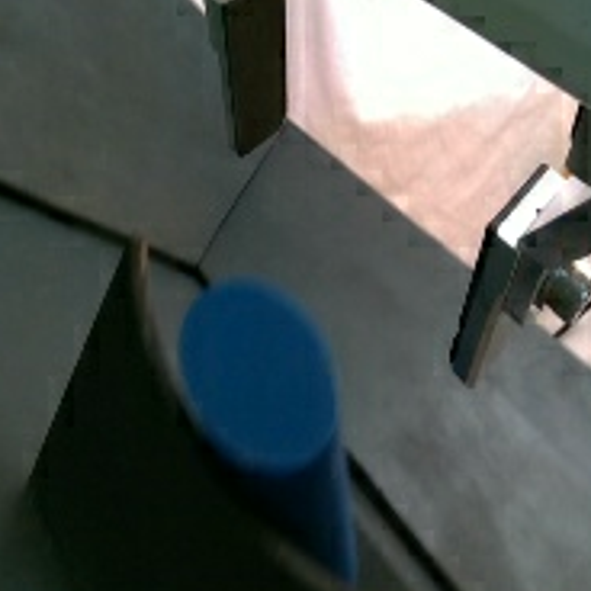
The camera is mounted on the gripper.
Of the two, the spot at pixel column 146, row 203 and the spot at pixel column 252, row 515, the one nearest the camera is the spot at pixel column 252, row 515.
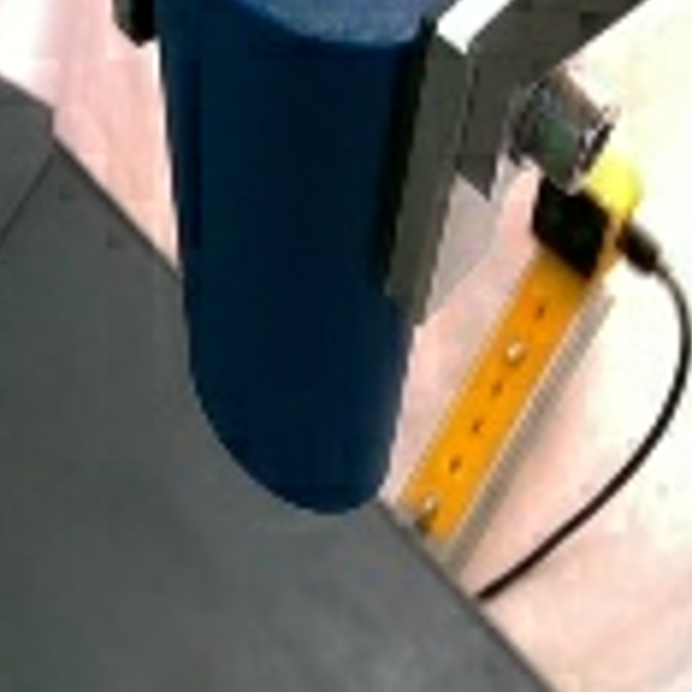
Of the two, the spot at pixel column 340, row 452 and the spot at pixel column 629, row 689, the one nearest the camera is the spot at pixel column 340, row 452.
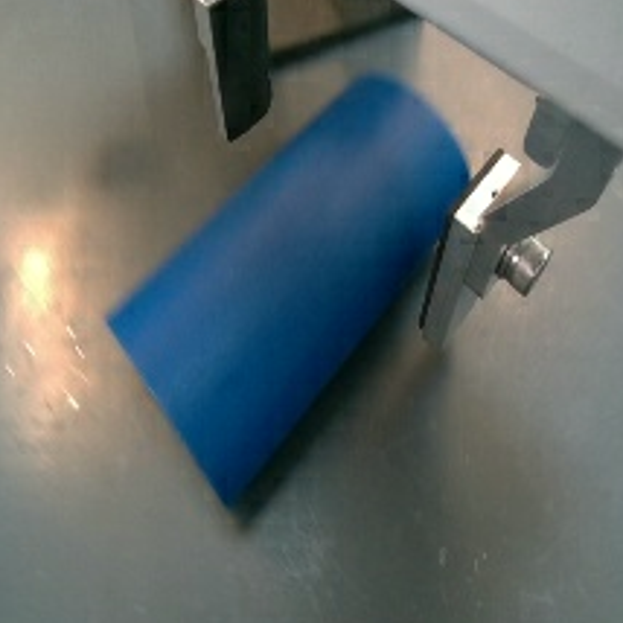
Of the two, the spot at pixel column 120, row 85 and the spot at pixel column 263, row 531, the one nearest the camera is the spot at pixel column 263, row 531.
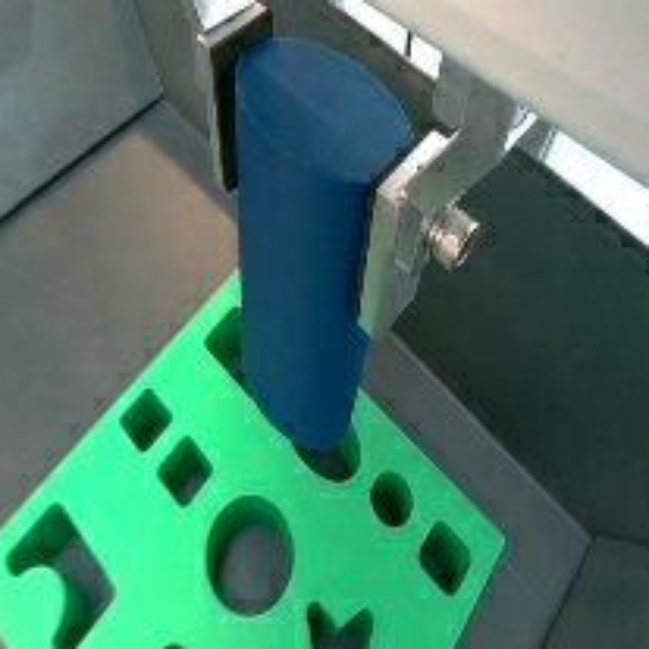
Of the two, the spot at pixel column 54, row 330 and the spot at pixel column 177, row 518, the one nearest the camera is the spot at pixel column 177, row 518.
